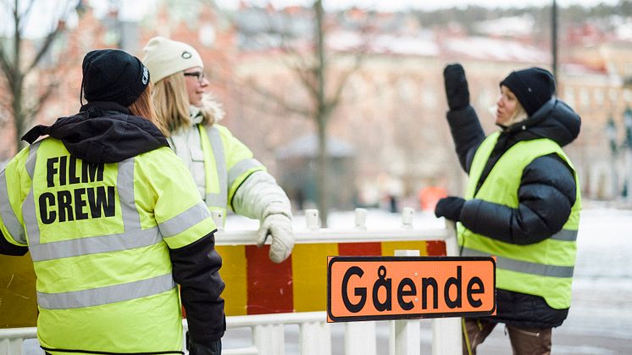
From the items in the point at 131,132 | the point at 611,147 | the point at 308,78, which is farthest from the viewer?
the point at 611,147

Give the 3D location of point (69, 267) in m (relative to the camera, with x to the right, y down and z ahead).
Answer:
(-0.81, 0.29, 5.36)

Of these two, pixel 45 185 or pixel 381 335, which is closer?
pixel 45 185

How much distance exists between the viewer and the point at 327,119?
27.2 meters

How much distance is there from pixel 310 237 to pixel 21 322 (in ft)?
4.47

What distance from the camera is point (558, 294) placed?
7.92 metres

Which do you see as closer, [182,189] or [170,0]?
[182,189]

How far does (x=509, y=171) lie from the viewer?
26.2 feet

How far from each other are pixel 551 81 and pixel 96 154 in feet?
12.3

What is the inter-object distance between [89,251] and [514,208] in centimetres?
300

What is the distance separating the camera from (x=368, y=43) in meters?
28.3

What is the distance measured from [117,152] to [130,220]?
238 mm

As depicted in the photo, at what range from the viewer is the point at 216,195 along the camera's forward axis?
25.5 ft

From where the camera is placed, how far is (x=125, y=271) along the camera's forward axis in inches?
209

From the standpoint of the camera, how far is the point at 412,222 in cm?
783

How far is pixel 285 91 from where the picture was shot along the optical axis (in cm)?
6687

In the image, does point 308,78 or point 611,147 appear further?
point 611,147

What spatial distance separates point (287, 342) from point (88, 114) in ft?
36.2

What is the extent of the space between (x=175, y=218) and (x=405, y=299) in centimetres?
140

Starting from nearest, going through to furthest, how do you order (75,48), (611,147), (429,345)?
(429,345) → (75,48) → (611,147)

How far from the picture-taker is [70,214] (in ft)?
17.6

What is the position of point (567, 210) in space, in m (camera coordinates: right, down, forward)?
(1.18, 0.16, 7.69)

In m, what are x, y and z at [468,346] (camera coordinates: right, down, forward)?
(0.76, 0.84, 8.16)
